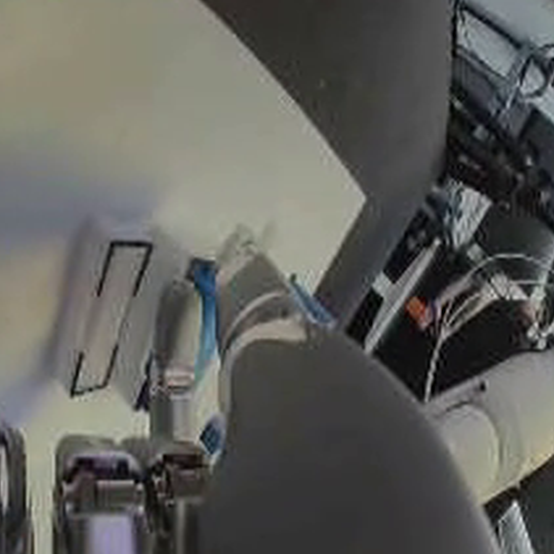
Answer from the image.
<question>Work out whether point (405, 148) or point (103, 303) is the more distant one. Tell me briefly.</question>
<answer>Between point (405, 148) and point (103, 303), the object deeper in the scene is point (405, 148).</answer>
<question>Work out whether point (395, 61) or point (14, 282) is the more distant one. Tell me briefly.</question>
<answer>Between point (395, 61) and point (14, 282), the object deeper in the scene is point (395, 61).</answer>
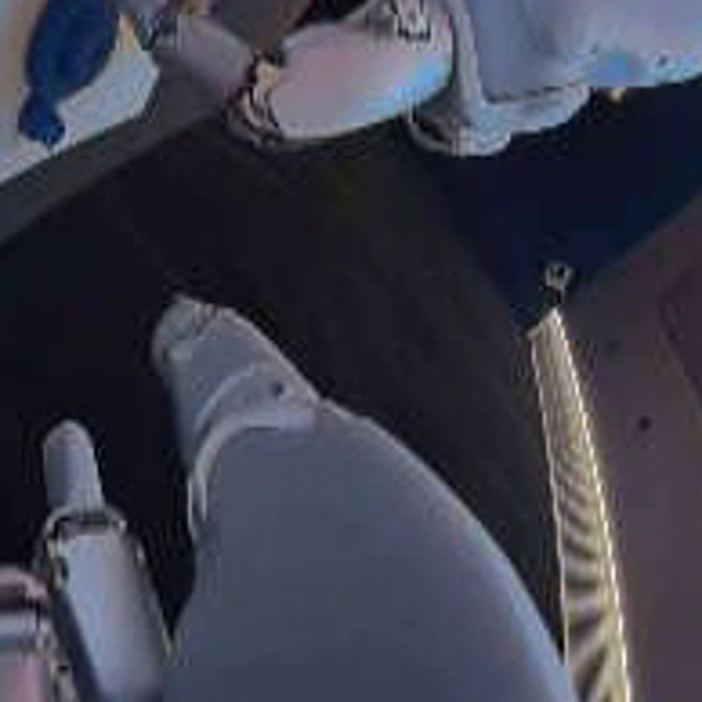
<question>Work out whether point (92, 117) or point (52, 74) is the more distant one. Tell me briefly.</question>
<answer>Between point (92, 117) and point (52, 74), the object deeper in the scene is point (92, 117).</answer>
